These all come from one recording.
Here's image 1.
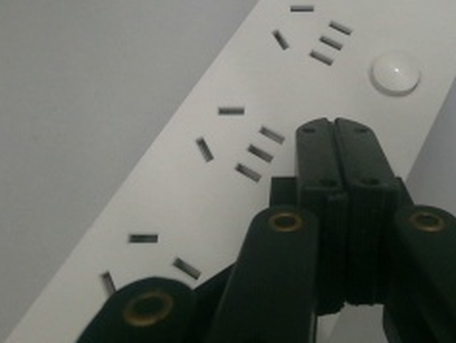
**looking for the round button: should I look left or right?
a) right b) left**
a

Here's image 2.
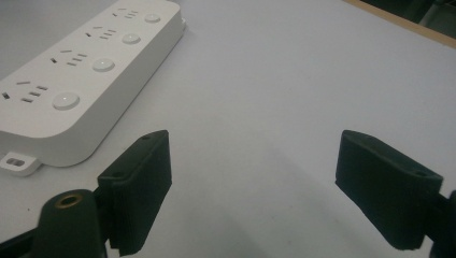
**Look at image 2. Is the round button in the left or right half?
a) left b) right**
a

